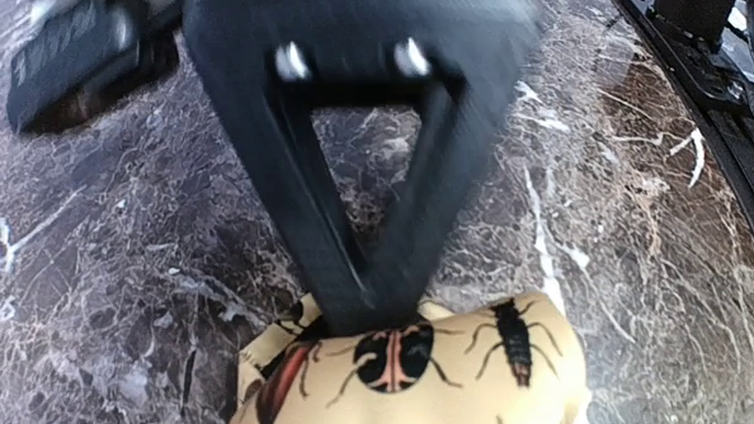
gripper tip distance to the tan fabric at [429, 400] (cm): 4.4
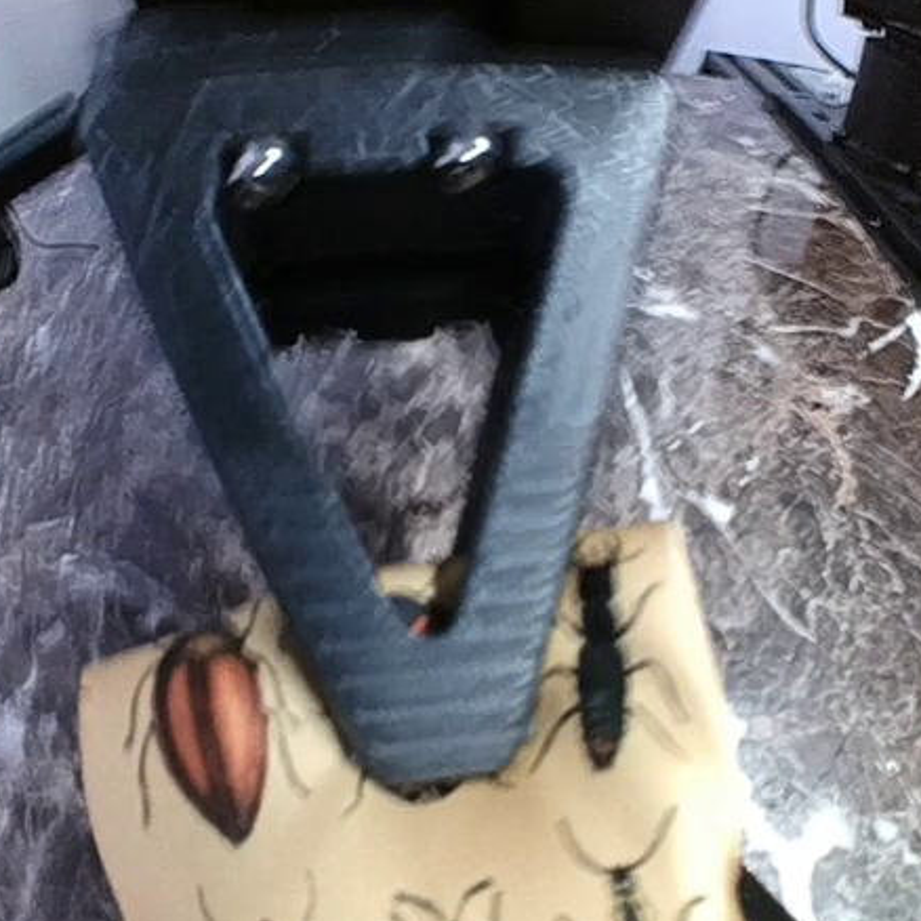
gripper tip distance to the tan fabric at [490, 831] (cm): 4.2
